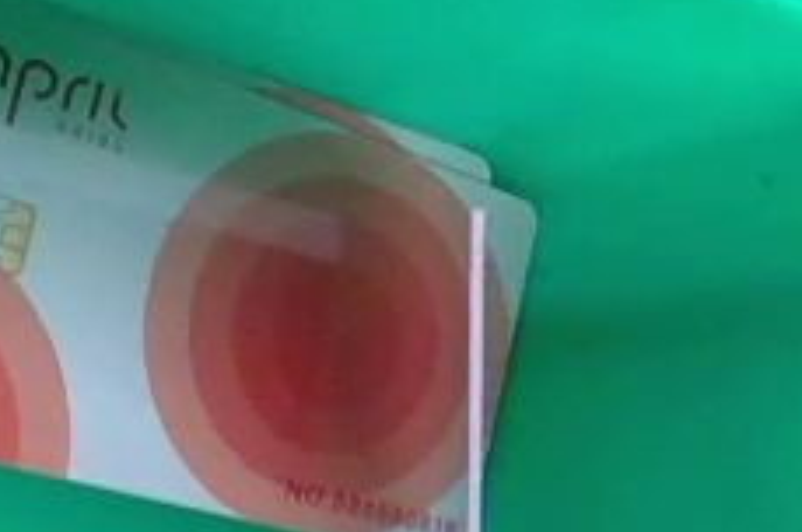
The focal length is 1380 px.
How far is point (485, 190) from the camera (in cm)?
19.6
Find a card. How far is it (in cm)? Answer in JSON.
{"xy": [162, 285], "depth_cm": 17.4}
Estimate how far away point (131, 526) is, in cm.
18.0
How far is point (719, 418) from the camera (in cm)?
15.9
